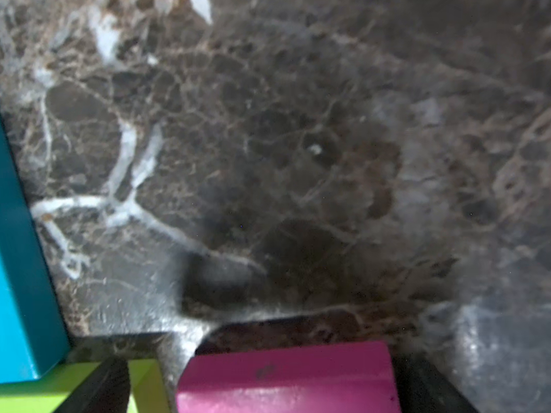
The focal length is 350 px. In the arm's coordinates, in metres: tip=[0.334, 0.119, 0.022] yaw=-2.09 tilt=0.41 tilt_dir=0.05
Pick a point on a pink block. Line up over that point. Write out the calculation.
Pink block: pixel (289, 409)
Going straight down, the gripper lands at: (261, 373)
Offset right in the image ≈ 0.009 m
Offset up in the image ≈ -0.003 m
Image right, in the arm's axes = (cos(yaw), sin(yaw)) = (cos(-2.09), sin(-2.09)) = (-0.496, -0.868)
Image up, in the arm's axes = (-sin(yaw), cos(yaw)) = (0.868, -0.496)
Move = offset right × image right + offset up × image up = 0.009 × (-0.496, -0.868) + (-0.003) × (0.868, -0.496) = (-0.007, -0.006) m
New position = tip + move = (0.334, 0.119) + (-0.007, -0.006) = (0.327, 0.113) m
Distance to move = √((-0.007)² + (-0.006)²) = 0.009 m
Already lined up (within 0.02 m)? 0.009 < 0.02, so yes
